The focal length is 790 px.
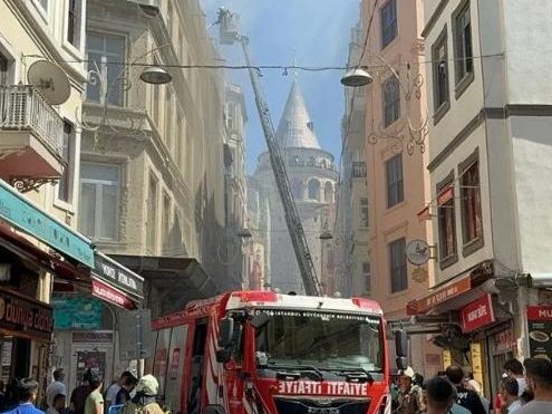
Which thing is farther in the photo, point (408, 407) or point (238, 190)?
point (238, 190)

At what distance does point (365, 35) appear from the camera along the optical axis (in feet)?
126

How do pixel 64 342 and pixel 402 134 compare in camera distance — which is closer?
pixel 64 342

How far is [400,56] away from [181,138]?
9.78 meters

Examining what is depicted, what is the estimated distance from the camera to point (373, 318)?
490 inches

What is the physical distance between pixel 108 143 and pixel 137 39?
366cm

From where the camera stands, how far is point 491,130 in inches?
708

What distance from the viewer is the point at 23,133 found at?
1325 centimetres

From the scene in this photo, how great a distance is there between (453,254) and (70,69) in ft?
34.8

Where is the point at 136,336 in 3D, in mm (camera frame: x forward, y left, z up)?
(15426, 2693, -2503)

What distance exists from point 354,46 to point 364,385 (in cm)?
3272

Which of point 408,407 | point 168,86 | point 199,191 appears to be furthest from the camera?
point 199,191

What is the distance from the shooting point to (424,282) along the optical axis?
95.2ft

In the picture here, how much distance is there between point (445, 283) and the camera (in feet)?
68.5

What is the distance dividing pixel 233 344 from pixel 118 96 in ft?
51.5

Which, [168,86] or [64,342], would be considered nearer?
[64,342]

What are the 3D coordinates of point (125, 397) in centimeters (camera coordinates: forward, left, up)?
(1473, 278, -352)

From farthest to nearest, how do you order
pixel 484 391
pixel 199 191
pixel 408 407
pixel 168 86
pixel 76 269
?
pixel 199 191
pixel 168 86
pixel 484 391
pixel 76 269
pixel 408 407

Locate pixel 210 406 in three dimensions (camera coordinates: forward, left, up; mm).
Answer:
(12015, 994, -3021)

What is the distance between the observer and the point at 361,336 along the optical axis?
12233mm

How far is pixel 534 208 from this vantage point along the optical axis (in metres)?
17.7

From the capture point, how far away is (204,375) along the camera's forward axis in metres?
12.7

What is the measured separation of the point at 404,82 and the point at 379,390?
74.6ft
